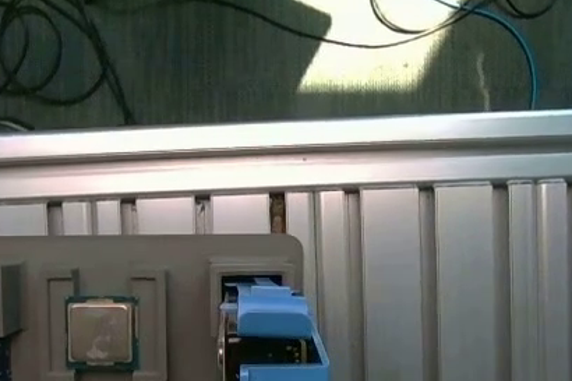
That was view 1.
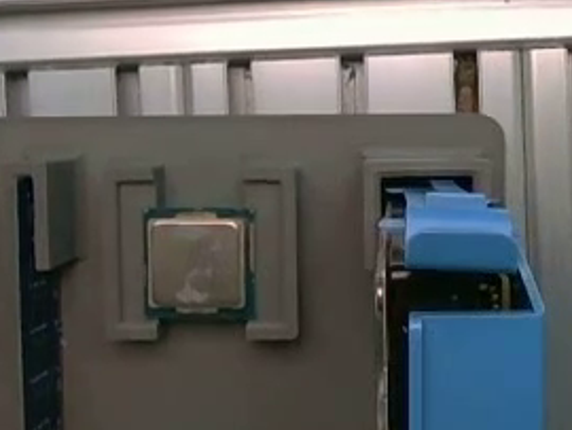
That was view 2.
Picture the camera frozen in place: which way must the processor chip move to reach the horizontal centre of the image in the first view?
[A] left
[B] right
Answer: B
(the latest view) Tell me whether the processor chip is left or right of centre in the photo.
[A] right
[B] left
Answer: B
